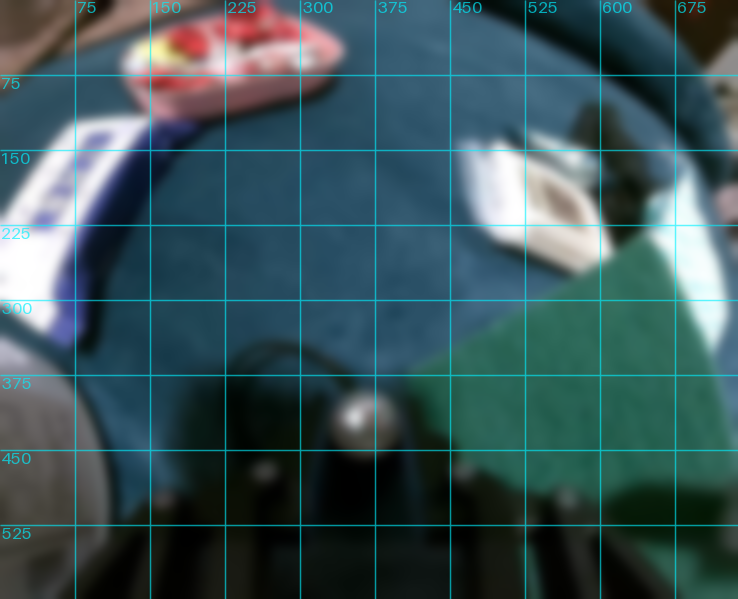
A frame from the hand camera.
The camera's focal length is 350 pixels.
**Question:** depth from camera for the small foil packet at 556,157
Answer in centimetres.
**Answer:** The camera is 17.6cm from the small foil packet at 556,157.

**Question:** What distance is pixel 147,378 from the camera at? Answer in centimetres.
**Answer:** 10.7cm or so.

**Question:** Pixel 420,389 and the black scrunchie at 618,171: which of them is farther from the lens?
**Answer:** the black scrunchie at 618,171

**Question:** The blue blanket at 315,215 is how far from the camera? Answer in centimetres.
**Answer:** It's roughly 14.9cm from the lens.

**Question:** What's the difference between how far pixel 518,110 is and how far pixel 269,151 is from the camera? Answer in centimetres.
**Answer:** It's 7.9cm deeper.

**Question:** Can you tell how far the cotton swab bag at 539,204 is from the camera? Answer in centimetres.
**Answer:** That's 14.9cm.

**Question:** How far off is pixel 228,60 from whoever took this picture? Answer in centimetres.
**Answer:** Estimated at 15.0cm.

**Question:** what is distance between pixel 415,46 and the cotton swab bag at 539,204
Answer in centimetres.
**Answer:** It's about 21.7cm.

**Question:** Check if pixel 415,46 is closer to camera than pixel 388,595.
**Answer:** no

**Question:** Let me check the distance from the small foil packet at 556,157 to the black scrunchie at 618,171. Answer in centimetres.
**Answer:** approx 4.6cm

